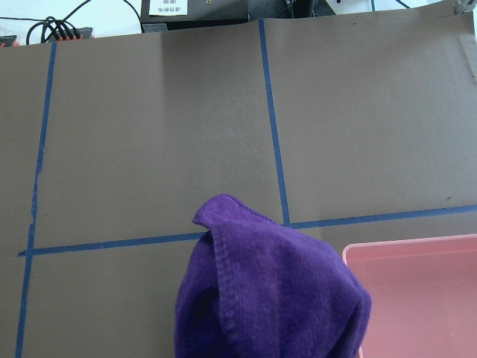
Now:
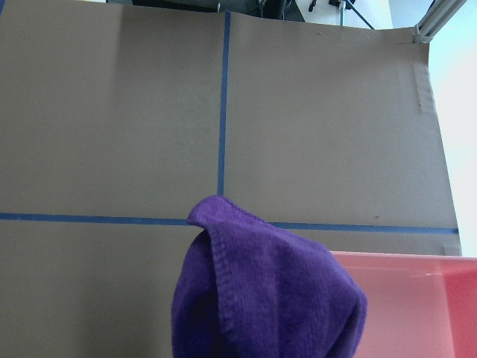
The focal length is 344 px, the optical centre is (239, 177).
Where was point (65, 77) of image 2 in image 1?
[120, 110]
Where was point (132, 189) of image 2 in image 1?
[199, 205]
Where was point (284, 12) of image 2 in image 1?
[313, 8]
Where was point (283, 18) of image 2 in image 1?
[313, 14]
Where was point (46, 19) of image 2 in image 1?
[94, 58]
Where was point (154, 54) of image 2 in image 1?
[197, 73]
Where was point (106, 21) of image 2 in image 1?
[148, 50]
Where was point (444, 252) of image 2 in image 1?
out of view
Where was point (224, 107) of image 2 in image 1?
[273, 112]
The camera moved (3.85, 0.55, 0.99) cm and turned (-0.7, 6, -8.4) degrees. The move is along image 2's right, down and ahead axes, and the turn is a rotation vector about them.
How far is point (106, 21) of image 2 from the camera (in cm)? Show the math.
In image 1: (148, 50)
Lens distortion: small
Corrected for the turn = (148, 50) rotated by (0.7, -6, 8.4) degrees = (129, 26)
Shift in x = 129 - 106 = 23 px
Pixels from centre = 129 - 239 = -110 px
Depth = (focal length × move right - pixels from centre × move ahead) / shift = (344 × 3.85 - (-110) × 0.99) / 23 = (1324.4 - (-108.9)) / 23 = 1433.3 / 23 = 62.3 cm
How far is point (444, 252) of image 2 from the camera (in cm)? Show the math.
In image 1: out of view, so can't triangulate
Depth ≈ 55.9 cm
